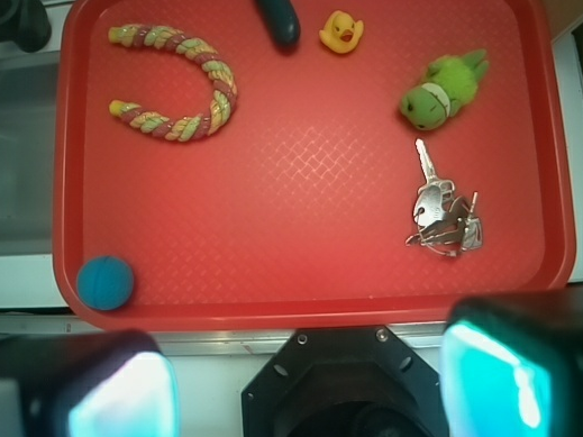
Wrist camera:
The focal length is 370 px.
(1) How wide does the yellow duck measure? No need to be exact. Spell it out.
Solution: three centimetres
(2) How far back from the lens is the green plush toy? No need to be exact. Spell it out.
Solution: twenty-seven centimetres
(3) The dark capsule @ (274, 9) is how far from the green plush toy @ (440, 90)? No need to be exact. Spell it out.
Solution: fifteen centimetres
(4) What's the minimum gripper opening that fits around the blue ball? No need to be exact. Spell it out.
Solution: four centimetres
